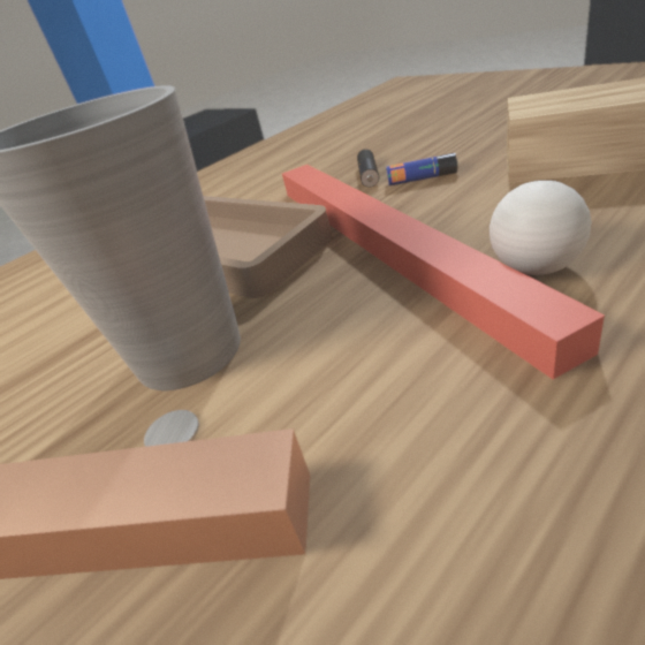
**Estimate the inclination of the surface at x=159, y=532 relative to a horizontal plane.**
90°

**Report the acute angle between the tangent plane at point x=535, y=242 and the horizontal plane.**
78°

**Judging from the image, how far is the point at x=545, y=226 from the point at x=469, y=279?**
0.038 metres

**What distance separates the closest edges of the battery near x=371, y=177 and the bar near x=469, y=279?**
0.024 metres

